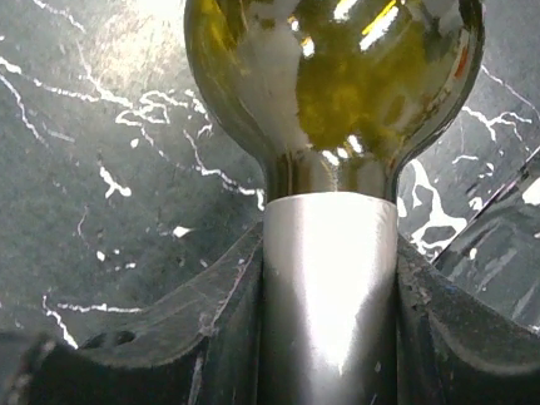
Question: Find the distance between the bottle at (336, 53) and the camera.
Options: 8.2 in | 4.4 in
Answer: 4.4 in

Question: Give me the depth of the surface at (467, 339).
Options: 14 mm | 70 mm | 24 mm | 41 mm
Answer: 70 mm

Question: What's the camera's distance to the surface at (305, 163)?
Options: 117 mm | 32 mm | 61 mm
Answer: 117 mm

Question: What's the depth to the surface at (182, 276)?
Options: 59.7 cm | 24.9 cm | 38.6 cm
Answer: 24.9 cm

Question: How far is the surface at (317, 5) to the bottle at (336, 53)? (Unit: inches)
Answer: 0.4 in

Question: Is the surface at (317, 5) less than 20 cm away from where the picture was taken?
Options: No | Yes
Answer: Yes

